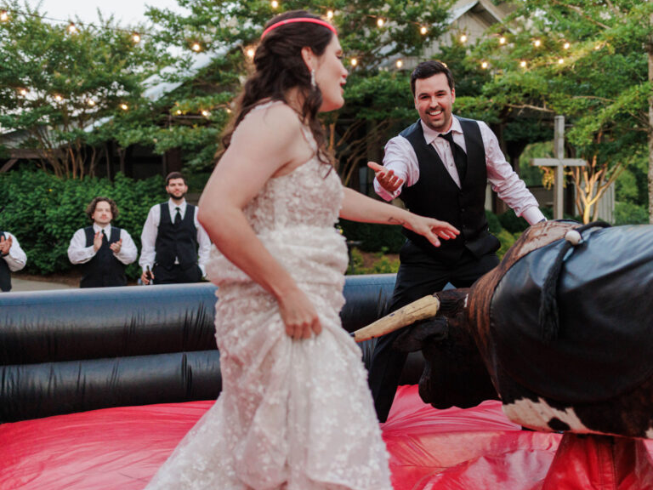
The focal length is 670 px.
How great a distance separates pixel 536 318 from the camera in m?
2.04

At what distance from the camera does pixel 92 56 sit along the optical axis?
1443cm

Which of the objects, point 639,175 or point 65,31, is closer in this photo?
point 65,31

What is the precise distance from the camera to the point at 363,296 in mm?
4654

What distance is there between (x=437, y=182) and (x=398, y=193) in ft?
2.05

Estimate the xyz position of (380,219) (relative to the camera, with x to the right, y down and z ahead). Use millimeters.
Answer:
(190, -91, 2333)

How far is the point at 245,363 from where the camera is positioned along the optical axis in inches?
72.4

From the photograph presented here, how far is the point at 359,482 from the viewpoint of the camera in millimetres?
1719

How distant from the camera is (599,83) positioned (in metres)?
12.8

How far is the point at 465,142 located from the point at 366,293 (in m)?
1.57

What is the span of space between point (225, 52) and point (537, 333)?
12.7 metres

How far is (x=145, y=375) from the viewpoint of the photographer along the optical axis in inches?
171

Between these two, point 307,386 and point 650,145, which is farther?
point 650,145

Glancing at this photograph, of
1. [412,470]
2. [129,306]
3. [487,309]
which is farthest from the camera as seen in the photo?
[129,306]

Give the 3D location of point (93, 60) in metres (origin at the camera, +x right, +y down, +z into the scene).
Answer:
(-4.89, -3.88, 14.43)

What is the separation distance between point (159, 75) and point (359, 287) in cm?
1074

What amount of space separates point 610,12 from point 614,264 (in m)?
11.9

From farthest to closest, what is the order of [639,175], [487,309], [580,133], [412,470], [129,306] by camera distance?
[639,175], [580,133], [129,306], [412,470], [487,309]

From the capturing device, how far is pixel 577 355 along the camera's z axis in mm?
1970

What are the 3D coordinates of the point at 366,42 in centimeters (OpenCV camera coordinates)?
(78, -397, 1305)

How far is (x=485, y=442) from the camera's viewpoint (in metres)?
3.32

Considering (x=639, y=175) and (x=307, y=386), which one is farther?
(x=639, y=175)

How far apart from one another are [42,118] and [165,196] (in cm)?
357
